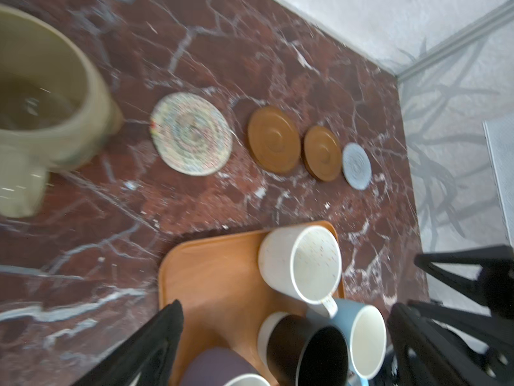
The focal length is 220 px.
**Would a 10 cm advance of the TCP along its approach vector fall short of the squat beige cup at pixel (x=49, y=114)?**
Yes.

**What's the distance from the claw tips to the white cup at pixel (x=306, y=283) (cm)?**
22.9 cm.

**Which side of the fingers is the brown disc at pixel (x=274, y=138) on, and how far over (cm)?**
Left 1.4 cm.

**Compute the distance along the gripper's forward axis from the finger tips to the brown disc at pixel (x=274, y=138). In cm, please.**
31.8 cm.

**I'd like to know the vertical offset, gripper frame, from my fingers' line to the squat beige cup at pixel (x=49, y=114). In cm, please.**
Up 5.6 cm.

**Which direction and how far sideways to align the fingertips with the squat beige cup at pixel (x=49, y=114) (cm)?**
Left 23.2 cm.

